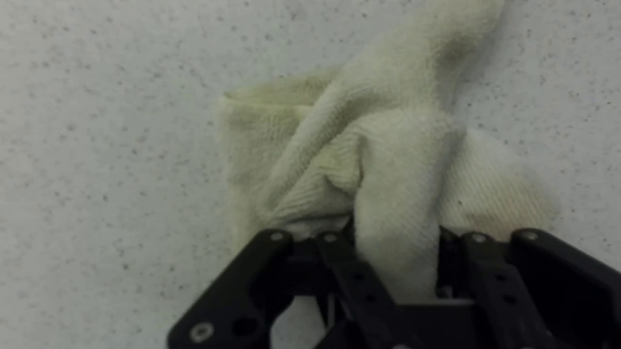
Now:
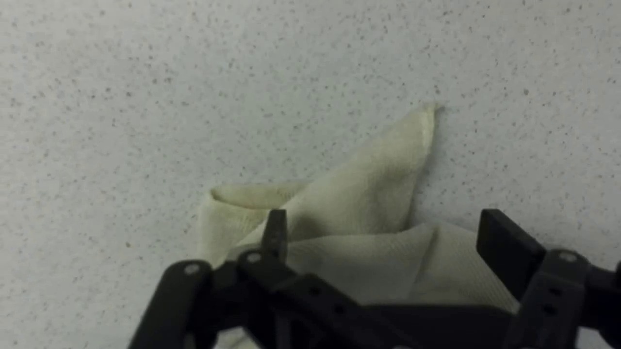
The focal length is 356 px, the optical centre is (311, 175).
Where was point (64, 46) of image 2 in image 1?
out of view
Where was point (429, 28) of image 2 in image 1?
out of view
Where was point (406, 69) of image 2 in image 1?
out of view
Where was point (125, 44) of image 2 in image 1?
out of view
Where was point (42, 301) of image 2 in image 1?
out of view
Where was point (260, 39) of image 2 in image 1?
out of view
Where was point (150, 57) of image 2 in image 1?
out of view
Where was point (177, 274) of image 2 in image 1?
on the gripper
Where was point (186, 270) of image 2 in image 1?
on the gripper
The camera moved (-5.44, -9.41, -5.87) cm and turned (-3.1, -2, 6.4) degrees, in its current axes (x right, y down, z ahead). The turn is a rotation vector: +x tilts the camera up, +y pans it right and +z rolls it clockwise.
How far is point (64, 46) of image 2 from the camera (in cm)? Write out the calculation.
Same point in image 1: out of view, so can't triangulate
Depth ≈ 17.3 cm
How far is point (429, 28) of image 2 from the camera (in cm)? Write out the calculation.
Same point in image 1: out of view, so can't triangulate
Depth ≈ 17.9 cm
